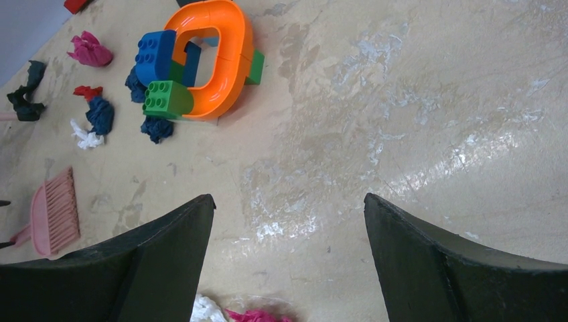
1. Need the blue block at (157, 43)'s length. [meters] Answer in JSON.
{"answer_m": 0.055}
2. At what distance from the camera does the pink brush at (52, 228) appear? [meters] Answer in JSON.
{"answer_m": 0.448}
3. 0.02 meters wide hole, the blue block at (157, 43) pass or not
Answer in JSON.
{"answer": false}
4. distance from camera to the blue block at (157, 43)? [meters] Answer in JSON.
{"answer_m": 0.306}
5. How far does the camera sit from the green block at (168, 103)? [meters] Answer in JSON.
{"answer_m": 0.286}
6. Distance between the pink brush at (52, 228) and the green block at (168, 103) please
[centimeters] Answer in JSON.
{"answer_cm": 33.8}
